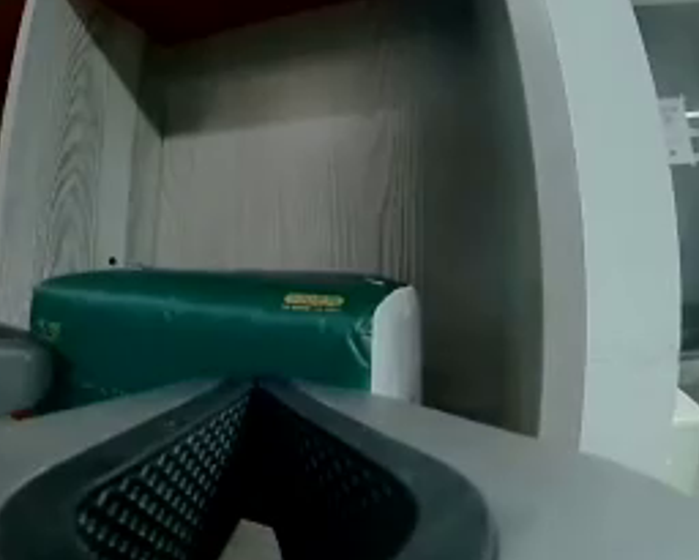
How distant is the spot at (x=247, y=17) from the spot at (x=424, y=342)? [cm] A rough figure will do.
Roughly 26 centimetres in a straight line.
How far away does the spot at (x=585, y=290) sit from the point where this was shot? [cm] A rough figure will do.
The camera is 11 centimetres from the spot at (x=585, y=290).
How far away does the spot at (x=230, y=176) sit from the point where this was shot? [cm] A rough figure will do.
Somewhere near 28 centimetres.
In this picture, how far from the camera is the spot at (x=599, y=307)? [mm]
Around 222 millimetres.
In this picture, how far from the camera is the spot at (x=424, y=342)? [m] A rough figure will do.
I'd say 0.25 metres.
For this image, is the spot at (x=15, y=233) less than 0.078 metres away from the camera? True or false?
False.
